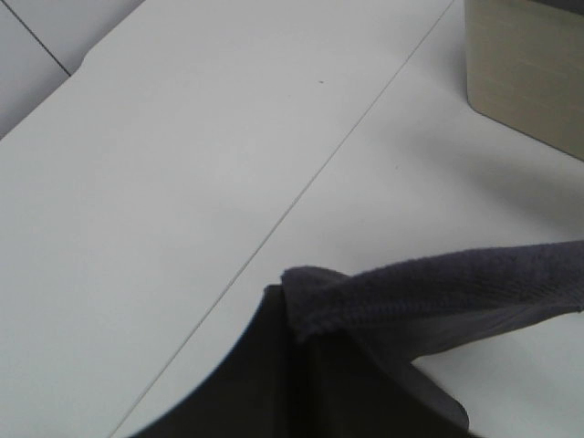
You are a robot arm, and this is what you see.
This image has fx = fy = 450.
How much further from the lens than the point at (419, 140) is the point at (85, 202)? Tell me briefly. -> Just about 4.2 in.
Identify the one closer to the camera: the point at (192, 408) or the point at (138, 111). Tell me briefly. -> The point at (192, 408), I think.
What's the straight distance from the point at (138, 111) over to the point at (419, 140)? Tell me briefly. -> Estimated: 18.1 in.
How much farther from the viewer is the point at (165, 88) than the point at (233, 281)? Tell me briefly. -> Something like 8.8 in.
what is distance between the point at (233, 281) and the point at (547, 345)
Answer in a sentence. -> They're about 13.1 in apart.
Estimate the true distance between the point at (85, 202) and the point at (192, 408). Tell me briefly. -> Straight line: 26.7 in.
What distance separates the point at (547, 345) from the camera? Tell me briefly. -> Somewhere near 16.4 in.
